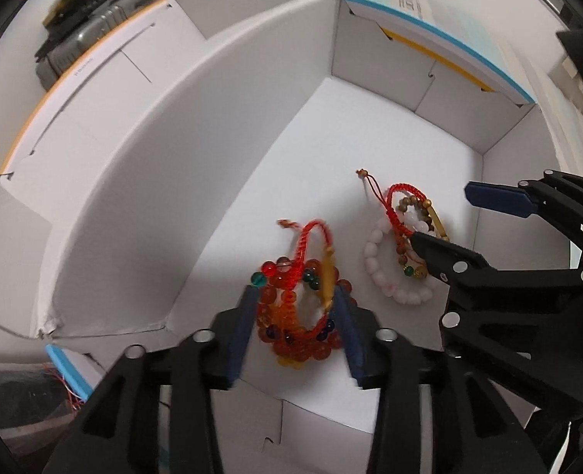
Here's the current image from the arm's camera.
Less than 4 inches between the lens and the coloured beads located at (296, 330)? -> No.
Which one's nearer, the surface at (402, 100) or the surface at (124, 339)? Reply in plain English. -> The closer one is the surface at (124, 339).
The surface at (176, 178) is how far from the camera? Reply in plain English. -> That's 4.6 inches.
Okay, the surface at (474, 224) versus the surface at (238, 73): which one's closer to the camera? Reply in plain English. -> The surface at (238, 73).
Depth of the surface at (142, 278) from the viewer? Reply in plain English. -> 4.8 inches.
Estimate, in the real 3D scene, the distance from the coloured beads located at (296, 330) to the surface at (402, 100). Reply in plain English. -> Roughly 10.4 inches.
